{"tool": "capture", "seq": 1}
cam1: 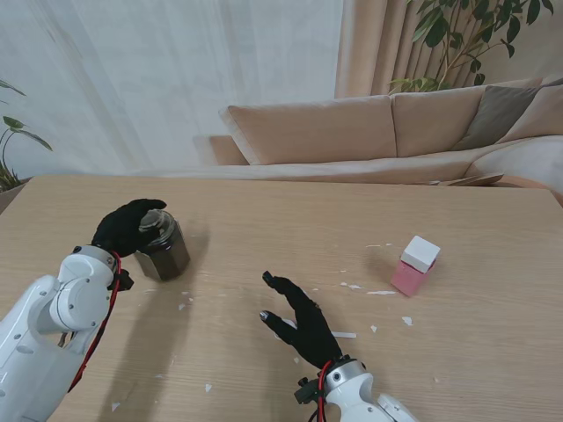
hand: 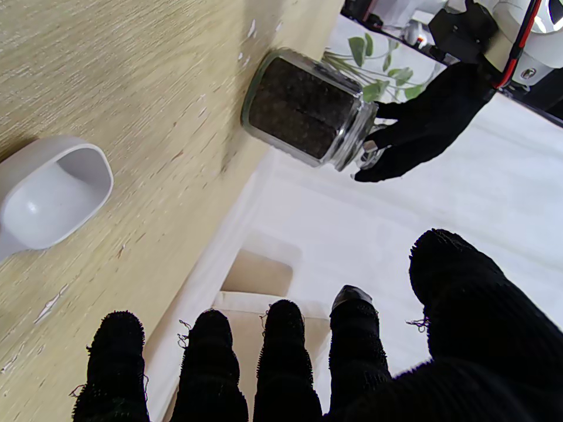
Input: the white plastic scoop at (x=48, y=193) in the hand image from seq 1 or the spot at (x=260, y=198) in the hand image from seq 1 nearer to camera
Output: the white plastic scoop at (x=48, y=193) in the hand image from seq 1
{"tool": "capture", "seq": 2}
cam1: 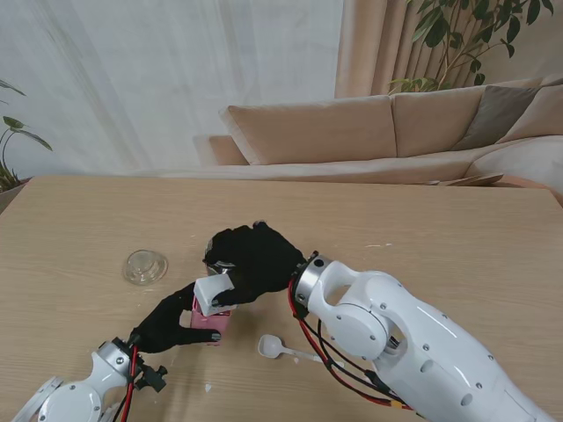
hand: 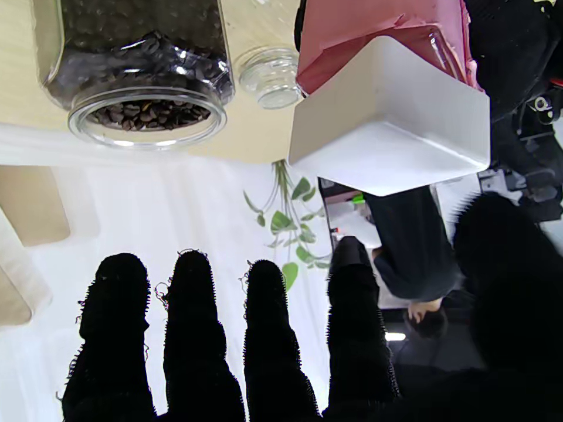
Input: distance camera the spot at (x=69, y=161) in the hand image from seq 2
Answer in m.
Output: 0.502 meters
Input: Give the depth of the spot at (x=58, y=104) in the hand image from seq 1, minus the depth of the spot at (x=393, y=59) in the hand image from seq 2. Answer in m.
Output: 0.026 meters
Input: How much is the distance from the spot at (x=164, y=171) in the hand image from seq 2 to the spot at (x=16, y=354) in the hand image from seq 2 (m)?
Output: 0.398 meters
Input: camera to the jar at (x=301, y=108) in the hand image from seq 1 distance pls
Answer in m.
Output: 0.368 meters
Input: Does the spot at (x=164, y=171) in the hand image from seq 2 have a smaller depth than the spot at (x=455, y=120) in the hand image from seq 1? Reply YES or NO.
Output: NO
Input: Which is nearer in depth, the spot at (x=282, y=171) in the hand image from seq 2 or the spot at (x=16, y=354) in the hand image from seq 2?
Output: the spot at (x=16, y=354) in the hand image from seq 2
